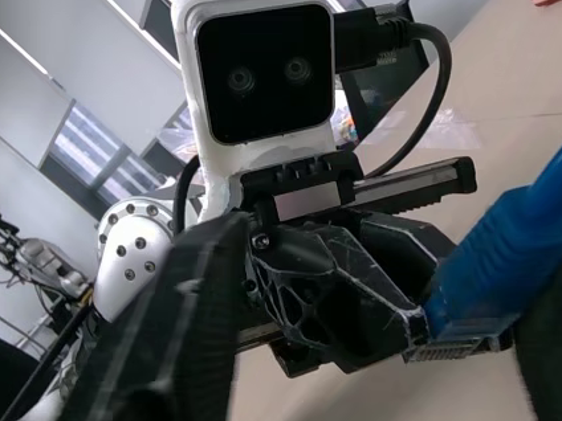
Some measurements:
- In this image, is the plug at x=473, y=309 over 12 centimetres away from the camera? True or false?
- False
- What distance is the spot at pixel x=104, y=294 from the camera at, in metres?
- Approximately 0.286 metres
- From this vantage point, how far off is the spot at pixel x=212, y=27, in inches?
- Approximately 5.8 inches
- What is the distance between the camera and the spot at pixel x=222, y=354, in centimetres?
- Approximately 7.8 centimetres
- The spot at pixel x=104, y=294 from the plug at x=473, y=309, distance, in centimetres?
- Approximately 24.6 centimetres
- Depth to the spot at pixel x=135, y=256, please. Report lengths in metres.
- Approximately 0.285 metres
